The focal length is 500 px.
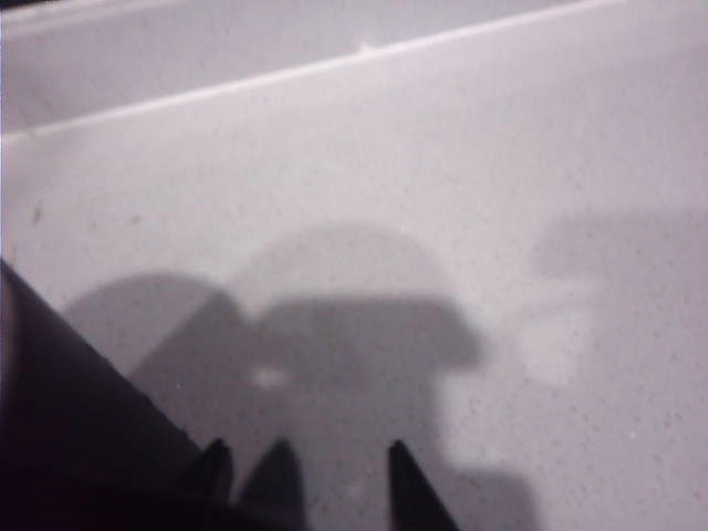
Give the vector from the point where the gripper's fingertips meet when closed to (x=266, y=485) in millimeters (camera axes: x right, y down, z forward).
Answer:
(-19, 29, 55)

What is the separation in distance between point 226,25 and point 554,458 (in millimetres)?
238

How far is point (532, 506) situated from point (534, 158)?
0.481ft

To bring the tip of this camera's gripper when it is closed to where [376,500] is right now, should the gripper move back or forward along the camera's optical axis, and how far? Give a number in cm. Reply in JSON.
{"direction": "forward", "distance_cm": 5.1}

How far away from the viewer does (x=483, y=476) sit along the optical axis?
0.148 m

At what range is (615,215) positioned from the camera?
0.670 feet

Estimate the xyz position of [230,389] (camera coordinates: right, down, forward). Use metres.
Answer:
(-0.044, 0.043, 0.170)

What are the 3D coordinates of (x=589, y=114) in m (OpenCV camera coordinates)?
(0.110, -0.072, 0.244)

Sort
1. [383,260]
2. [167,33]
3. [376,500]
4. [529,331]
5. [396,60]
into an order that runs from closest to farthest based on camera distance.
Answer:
[376,500] < [529,331] < [383,260] < [167,33] < [396,60]

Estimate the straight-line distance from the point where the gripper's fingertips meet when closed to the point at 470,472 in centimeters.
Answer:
7.2

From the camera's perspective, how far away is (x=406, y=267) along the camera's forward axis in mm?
196

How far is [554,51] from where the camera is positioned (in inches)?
10.92

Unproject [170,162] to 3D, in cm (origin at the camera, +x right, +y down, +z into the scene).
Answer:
(-9.2, -4.9, 24.4)

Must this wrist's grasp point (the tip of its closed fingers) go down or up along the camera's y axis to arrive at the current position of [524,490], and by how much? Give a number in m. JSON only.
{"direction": "down", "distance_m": 0.028}

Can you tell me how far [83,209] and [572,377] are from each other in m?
0.213

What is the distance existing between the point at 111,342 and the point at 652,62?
291mm

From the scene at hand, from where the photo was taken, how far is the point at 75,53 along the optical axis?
9.47 inches

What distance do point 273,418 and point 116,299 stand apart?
3.26 inches

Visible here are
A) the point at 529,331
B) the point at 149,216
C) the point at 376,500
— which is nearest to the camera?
the point at 376,500

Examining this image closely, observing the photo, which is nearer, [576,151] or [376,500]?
[376,500]

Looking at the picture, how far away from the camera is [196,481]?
8.4 centimetres

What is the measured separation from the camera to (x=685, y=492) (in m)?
0.142

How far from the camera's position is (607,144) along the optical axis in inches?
9.05

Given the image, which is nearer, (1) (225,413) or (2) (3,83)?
(1) (225,413)

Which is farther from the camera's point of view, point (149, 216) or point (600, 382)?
point (149, 216)

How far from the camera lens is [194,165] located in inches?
9.50

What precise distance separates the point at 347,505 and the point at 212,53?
223 millimetres
